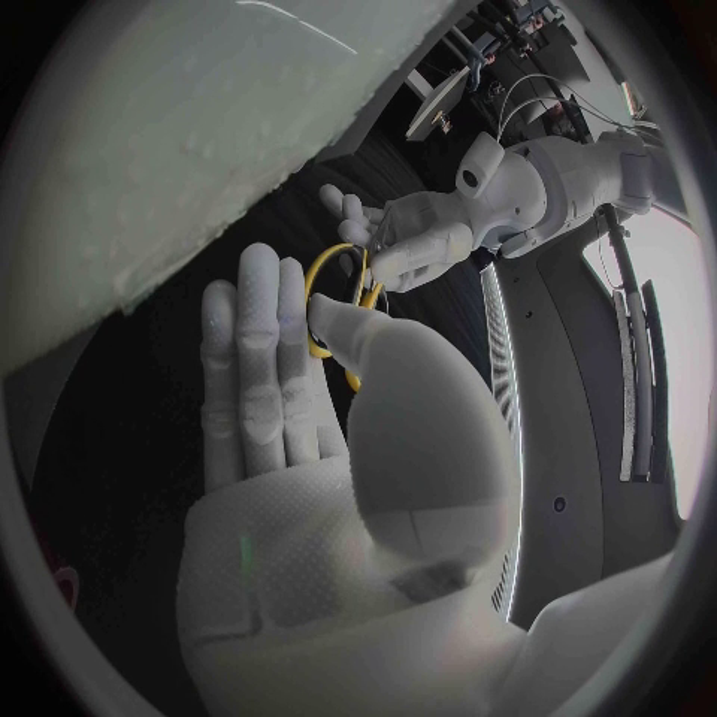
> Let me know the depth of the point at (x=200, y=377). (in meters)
0.376 m
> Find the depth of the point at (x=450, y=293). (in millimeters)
1391 mm
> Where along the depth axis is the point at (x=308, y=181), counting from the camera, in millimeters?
783 mm
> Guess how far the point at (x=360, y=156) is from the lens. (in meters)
1.226 m
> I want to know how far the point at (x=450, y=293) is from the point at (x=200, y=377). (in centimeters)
153.6 cm
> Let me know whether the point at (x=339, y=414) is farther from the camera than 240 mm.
Yes
